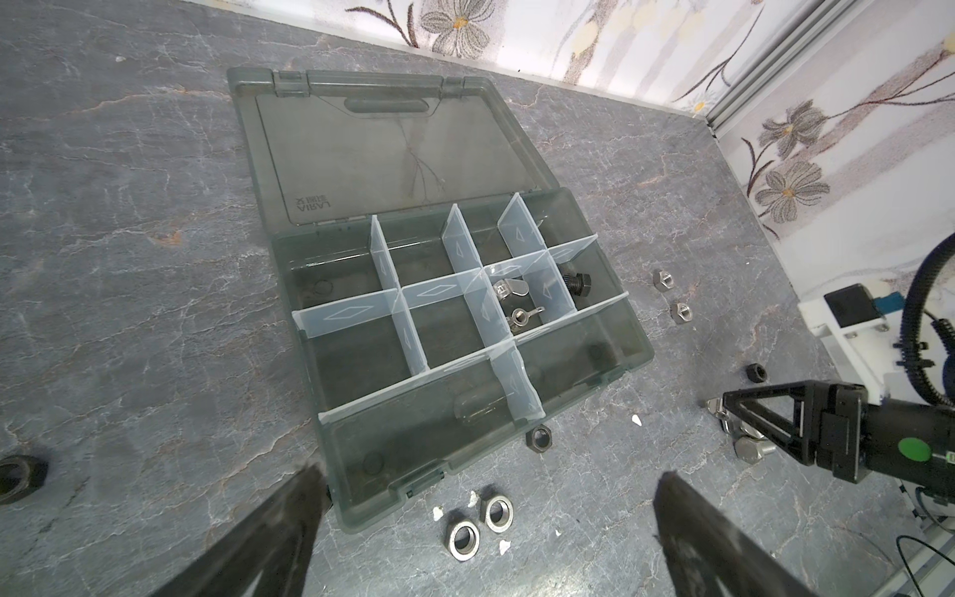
Prompt: Should a planner that only sees the left half of the picture be able to grasp the silver nut at <661, 276>?
(A) yes (B) no
Response: (B) no

Prompt: If you read the image row by row starting at the bottom edge, which of the silver nut at <661, 276> or the black nut at <542, 444> comes up first?
(A) the black nut (B) the silver nut
Response: (A) the black nut

Prompt: If the silver nut at <661, 276> were shoved to the right across the picture, would it head toward the edge or the middle?
(A) the middle (B) the edge
Response: (B) the edge

